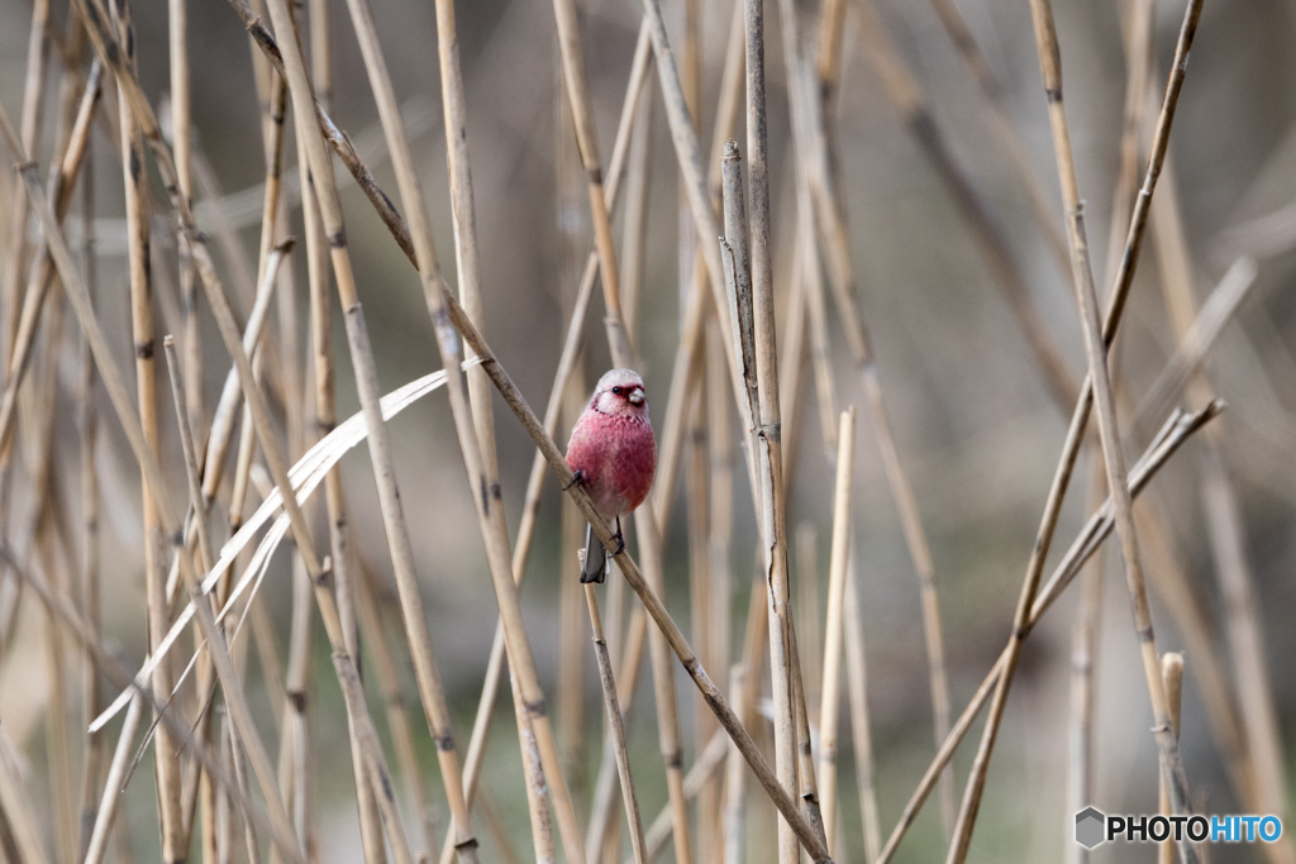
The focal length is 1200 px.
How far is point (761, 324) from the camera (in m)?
0.762
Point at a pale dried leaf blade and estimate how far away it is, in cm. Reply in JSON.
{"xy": [272, 507], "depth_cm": 72.6}
